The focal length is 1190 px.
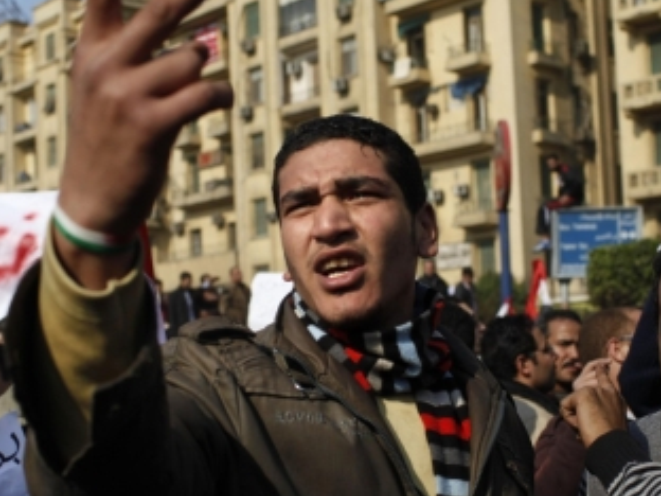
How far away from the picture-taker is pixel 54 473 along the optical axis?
60.8 inches

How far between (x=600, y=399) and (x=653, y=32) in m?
36.4

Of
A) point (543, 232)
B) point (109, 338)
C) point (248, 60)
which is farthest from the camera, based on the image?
point (248, 60)

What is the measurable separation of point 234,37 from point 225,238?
333 inches

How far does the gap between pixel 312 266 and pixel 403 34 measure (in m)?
41.7

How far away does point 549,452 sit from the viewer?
4183mm

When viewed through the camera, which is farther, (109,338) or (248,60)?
(248,60)

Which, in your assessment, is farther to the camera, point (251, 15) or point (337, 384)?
point (251, 15)

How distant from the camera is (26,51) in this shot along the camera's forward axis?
64642mm

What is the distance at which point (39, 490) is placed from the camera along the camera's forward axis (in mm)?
1570

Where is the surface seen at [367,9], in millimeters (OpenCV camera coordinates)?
(1358, -8653, 43585)

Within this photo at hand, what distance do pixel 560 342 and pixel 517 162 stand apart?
32.6 metres

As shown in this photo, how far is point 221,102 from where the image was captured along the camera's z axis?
1511mm

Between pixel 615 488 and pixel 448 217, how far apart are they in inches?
1533

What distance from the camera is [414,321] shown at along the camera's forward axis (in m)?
2.52

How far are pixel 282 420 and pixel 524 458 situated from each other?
2.10ft

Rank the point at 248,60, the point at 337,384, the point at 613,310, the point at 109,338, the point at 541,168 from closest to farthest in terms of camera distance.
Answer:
the point at 109,338, the point at 337,384, the point at 613,310, the point at 541,168, the point at 248,60

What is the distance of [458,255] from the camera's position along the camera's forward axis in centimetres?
3922

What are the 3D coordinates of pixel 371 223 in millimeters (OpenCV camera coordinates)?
(86, -50, 2455)

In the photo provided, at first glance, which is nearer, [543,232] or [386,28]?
[543,232]

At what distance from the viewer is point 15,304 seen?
1485mm

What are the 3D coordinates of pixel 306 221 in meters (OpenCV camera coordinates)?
(-0.05, -0.05, 2.47)

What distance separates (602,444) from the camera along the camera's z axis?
254 cm
